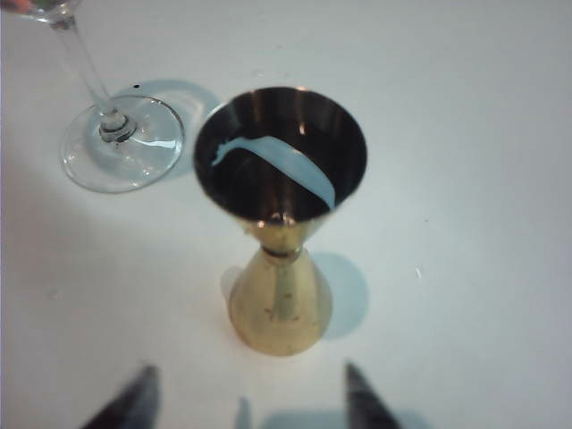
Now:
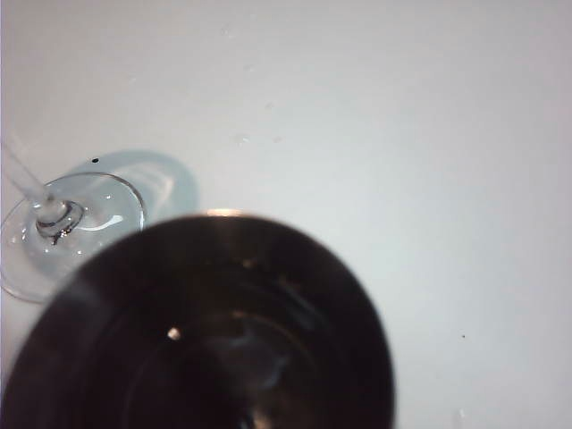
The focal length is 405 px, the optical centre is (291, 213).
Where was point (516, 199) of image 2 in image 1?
[473, 128]
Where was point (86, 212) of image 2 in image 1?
[138, 126]
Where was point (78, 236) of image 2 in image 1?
[132, 145]
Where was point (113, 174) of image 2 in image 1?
[154, 98]
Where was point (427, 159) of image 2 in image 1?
[408, 96]
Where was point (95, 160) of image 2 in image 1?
[136, 86]
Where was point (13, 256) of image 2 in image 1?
[80, 157]
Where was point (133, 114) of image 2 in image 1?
[165, 49]
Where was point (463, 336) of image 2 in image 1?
[426, 220]
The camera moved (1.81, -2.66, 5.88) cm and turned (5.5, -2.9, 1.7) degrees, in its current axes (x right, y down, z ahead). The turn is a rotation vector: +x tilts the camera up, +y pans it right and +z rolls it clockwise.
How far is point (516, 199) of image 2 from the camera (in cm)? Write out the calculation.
Same point in image 1: (473, 128)
Lens distortion: small
Without the rotation = (473, 128) rotated by (-5.5, 2.9, -1.7) degrees = (493, 161)
Parallax in y = 161 - 199 = -38 px
Pixels from centre = 161 - 213 = -52 px
Depth = (focal length * move down - pixels from centre * move ahead) / parallax = (405 * (-2.66) - (-52) * 5.88) / (-38) = (-1077.3 - (-305.76)) / (-38) = -771.54 / (-38) = 20.3 cm
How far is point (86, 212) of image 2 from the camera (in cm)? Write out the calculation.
Same point in image 1: (138, 126)
Lens distortion: small
Without the rotation = (138, 126) rotated by (-5.5, 2.9, -1.7) degrees = (161, 171)
Parallax in x = 161 - 86 = 75 px
Pixels from centre = 161 - 291 = -130 px
Depth = (focal length * move right - pixels from centre * move ahead) / parallax = (405 * 1.81 - (-130) * 5.88) / 75 = (733.05 - (-764.4)) / 75 = 1497.45 / 75 = 20.0 cm
